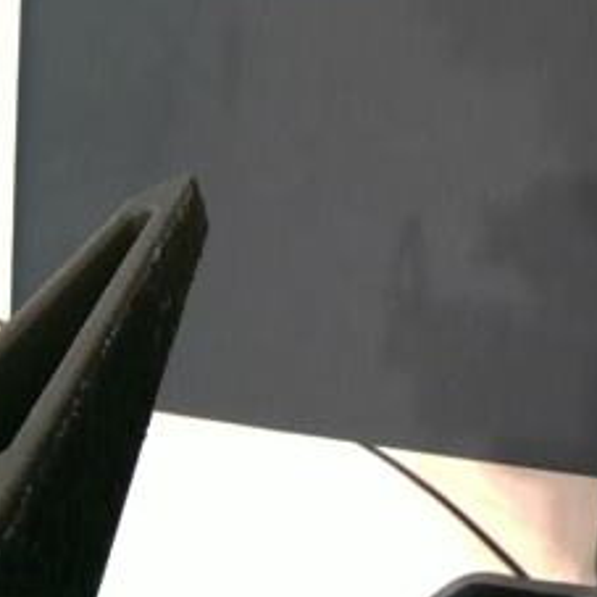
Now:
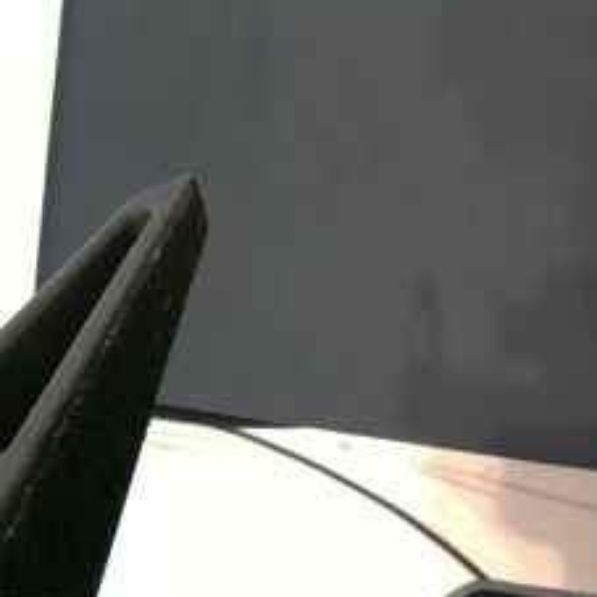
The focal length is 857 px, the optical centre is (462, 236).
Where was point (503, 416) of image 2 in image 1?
[494, 421]
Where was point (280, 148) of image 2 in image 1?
[259, 149]
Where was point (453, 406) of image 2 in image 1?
[443, 410]
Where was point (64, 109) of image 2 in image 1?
[31, 106]
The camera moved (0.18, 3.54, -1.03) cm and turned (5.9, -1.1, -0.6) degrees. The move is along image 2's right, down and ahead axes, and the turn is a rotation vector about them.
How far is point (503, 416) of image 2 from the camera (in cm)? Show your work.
Same point in image 1: (494, 421)
Lens distortion: small
With the camera's turn undone = (494, 421) rotated by (-5.9, 1.1, 0.6) degrees = (509, 516)
Disparity in y = 516 - 416 = 100 px
Pixels from centre = 516 - 236 = 280 px
Depth = (focal length * move down - pixels from centre * move ahead) / disparity = (857 * 3.54 - 280 * (-1.03)) / 100 = (3033.78 - (-288.4)) / 100 = 3322.18 / 100 = 33.2 cm
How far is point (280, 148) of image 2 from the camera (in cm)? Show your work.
Same point in image 1: (259, 149)
Lens distortion: small
With the camera's turn undone = (259, 149) rotated by (-5.9, 1.1, 0.6) degrees = (278, 236)
Disparity in y = 236 - 148 = 88 px
Pixels from centre = 236 - 236 = 0 px
Depth = (focal length * move down - pixels from centre * move ahead) / disparity = (857 * 3.54 - 0 * (-1.03)) / 88 = (3033.78 - 0) / 88 = 3033.78 / 88 = 34.5 cm
